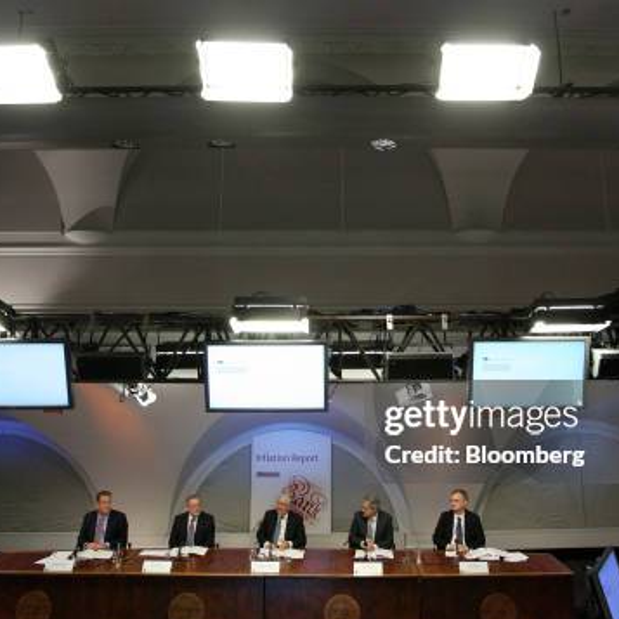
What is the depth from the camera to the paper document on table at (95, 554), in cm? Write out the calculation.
Edge pixels: (76, 554), (113, 554)
Physical span parallel to the image plane ≈ 34.2 cm
Span in pixels = 113 - 76 = 37 px
Focal length ≈ 620 px
Depth = focal length · physical span / span in pixels = 620 · 34.2 / 37 = 573.1 cm
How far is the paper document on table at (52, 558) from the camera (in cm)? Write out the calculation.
Edge pixels: (35, 561), (73, 556)
Physical span parallel to the image plane ≈ 35.0 cm
Span in pixels = √((73 - 35)² + (561 - 556)²) = 38 px
Depth = focal length · physical span / span in pixels = 620 · 35.0 / 38 = 571.1 cm
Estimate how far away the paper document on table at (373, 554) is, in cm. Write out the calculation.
Edge pixels: (354, 553), (394, 554)
Physical span parallel to the image plane ≈ 36.3 cm
Span in pixels = √((394 - 354)² + (554 - 553)²) = 40 px
Depth = focal length · physical span / span in pixels = 620 · 36.3 / 40 = 562.6 cm
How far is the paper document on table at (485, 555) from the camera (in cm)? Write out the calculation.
Edge pixels: (467, 553), (504, 555)
Physical span parallel to the image plane ≈ 33.4 cm
Span in pixels = √((504 - 467)² + (555 - 553)²) = 37 px
Depth = focal length · physical span / span in pixels = 620 · 33.4 / 37 = 559.7 cm
